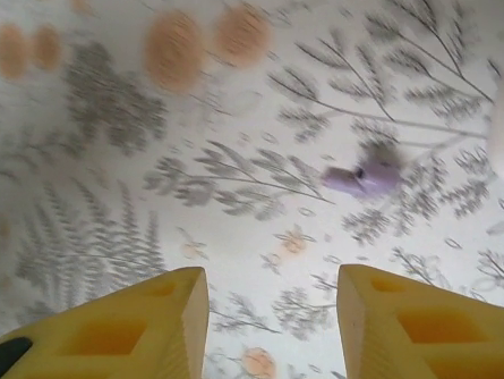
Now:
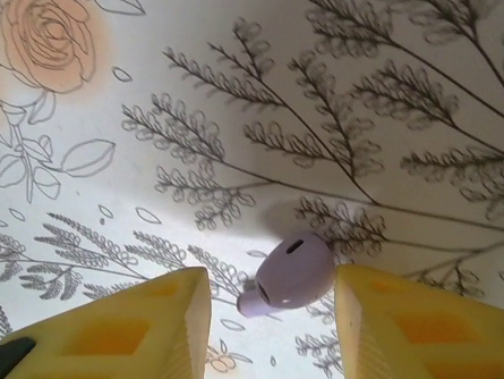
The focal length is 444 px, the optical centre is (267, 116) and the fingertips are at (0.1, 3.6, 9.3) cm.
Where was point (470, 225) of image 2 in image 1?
[438, 129]
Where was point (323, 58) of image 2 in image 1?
[370, 44]
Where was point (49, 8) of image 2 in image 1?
[244, 24]
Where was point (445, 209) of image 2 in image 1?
[426, 120]
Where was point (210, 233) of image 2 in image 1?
[303, 145]
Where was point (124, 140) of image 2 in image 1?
[265, 91]
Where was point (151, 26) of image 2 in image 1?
[293, 32]
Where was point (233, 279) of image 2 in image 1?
[311, 176]
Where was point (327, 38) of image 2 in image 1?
[373, 35]
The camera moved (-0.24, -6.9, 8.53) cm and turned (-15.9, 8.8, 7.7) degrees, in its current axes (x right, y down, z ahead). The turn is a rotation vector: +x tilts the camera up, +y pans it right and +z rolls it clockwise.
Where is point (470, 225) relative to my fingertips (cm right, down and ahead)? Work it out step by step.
Same point in image 1: (438, 129)
Lens distortion: small
With the camera's turn undone = (438, 129) rotated by (15.9, -8.8, -7.7) degrees = (360, -13)
Shift in y = -13 − 225 = -238 px
Pixels from centre = -13 − 116 = -129 px
Depth = (focal length × move down − pixels from centre × move ahead) / shift = (444 × (-6.9) − (-129) × 8.53) / (-238) = (-3063.6 − (-1100.37)) / (-238) = -1963.23 / (-238) = 8.2 cm
Right of the camera = (x − centre x) × depth / focal length = (470 − 267) × 8.2 / 444 = 3.7 cm
Down from the camera = (y − centre y) × depth / focal length = (225 − 116) × 8.2 / 444 = 2.0 cm
From the fingertips = (right, down, depth) − fingertips = (3.7, 2.0, 8.2) − (0.1, 3.6, 9.3) = (3.6, -1.6, -1.1) cm
Between the fingers? maybe
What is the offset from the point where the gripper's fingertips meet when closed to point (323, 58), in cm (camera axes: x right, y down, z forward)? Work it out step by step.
Same point in image 1: (370, 44)
Lens distortion: small
With the camera's turn undone = (370, 44) rotated by (15.9, -8.8, -7.7) degrees = (286, -99)
Shift in y = -99 − 58 = -157 px
Pixels from centre = -99 − 116 = -215 px
Depth = (focal length × move down − pixels from centre × move ahead) / shift = (444 × (-6.9) − (-215) × 8.53) / (-157) = (-3063.6 − (-1833.95)) / (-157) = -1229.65 / (-157) = 7.8 cm
Right of the camera = (x − centre x) × depth / focal length = (323 − 267) × 7.8 / 444 = 1.0 cm
Down from the camera = (y − centre y) × depth / focal length = (58 − 116) × 7.8 / 444 = -1.0 cm
From the fingertips = (right, down, depth) − fingertips = (1.0, -1.0, 7.8) − (0.1, 3.6, 9.3) = (0.9, -4.6, -1.5) cm
Between the fingers? no
